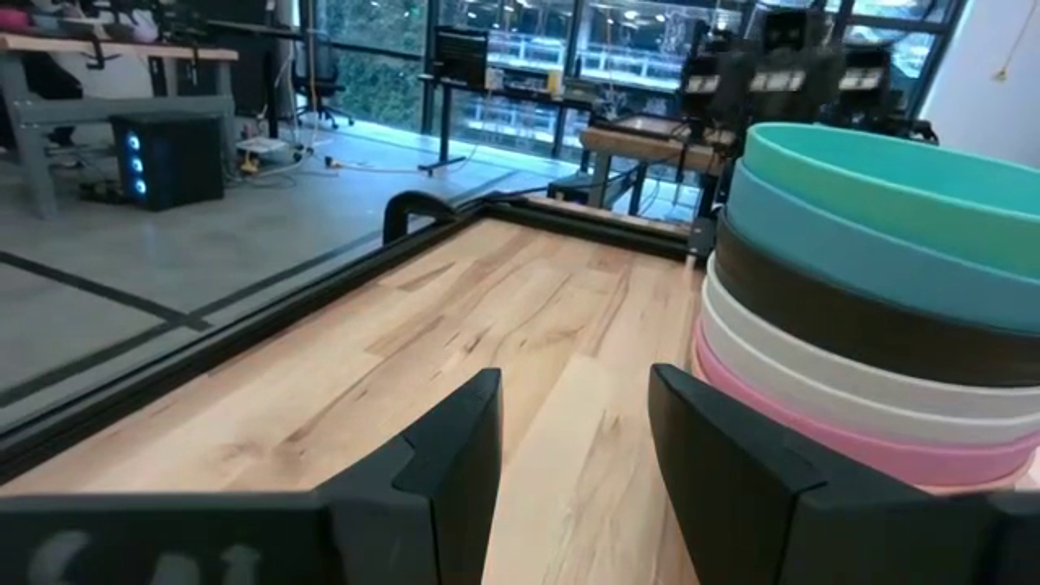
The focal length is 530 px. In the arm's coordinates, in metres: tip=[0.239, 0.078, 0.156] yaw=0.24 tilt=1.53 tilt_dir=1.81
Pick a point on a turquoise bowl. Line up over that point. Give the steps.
Turquoise bowl: pixel (959, 225)
Spot straight below the gripper: below the picture
Offset right in the picture ≈ 0.109 m
Offset up in the picture ≈ 0.051 m
Picture right, in the arm's axes = (cos(yaw), sin(yaw)) = (cos(0.24), sin(0.24)) = (0.971, 0.238)
Picture up, in the arm's axes = (-sin(yaw), cos(yaw)) = (-0.238, 0.971)
Move = offset right × picture right + offset up × picture up = 0.109 × (0.971, 0.238) + 0.051 × (-0.238, 0.971) = (0.094, 0.075) m
Target = tip + move = (0.239, 0.078) + (0.094, 0.075) = (0.333, 0.153) m
Distance to move = √(0.094² + 0.075²) = 0.120 m
Lined up before moving (within 0.02 m)? 0.120 ≥ 0.02, so no
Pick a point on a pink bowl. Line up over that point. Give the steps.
Pink bowl: pixel (951, 465)
Spot straight below the gripper: below the picture
Offset right in the picture ≈ 0.141 m
Offset up in the picture ≈ 0.048 m
Picture right, in the arm's axes = (cos(yaw), sin(yaw)) = (cos(0.24), sin(0.24)) = (0.971, 0.238)
Picture up, in the arm's axes = (-sin(yaw), cos(yaw)) = (-0.238, 0.971)
Move = offset right × picture right + offset up × picture up = 0.141 × (0.971, 0.238) + 0.048 × (-0.238, 0.971) = (0.125, 0.080) m
Target = tip + move = (0.239, 0.078) + (0.125, 0.080) = (0.364, 0.158) m
Distance to move = √(0.125² + 0.080²) = 0.148 m
Lined up before moving (within 0.02 m)? 0.148 ≥ 0.02, so no
